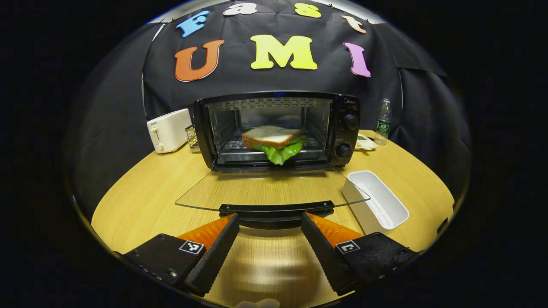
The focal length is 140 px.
Which lies at the greater depth: the white bin at pixel (376,200) or the white toaster at pixel (168,130)?
=> In this photo, of the white bin at pixel (376,200) and the white toaster at pixel (168,130), the more distant one is the white toaster.
What is the distance between the camera and the electric oven at pixel (346,134)?
=> Along the camera's viewing axis, the electric oven at pixel (346,134) is 26.2cm out.
Tell me how far into the scene the spot at pixel (263,61) sits, measured from the camera.
=> Along the camera's viewing axis, the spot at pixel (263,61) is 52.1cm out.
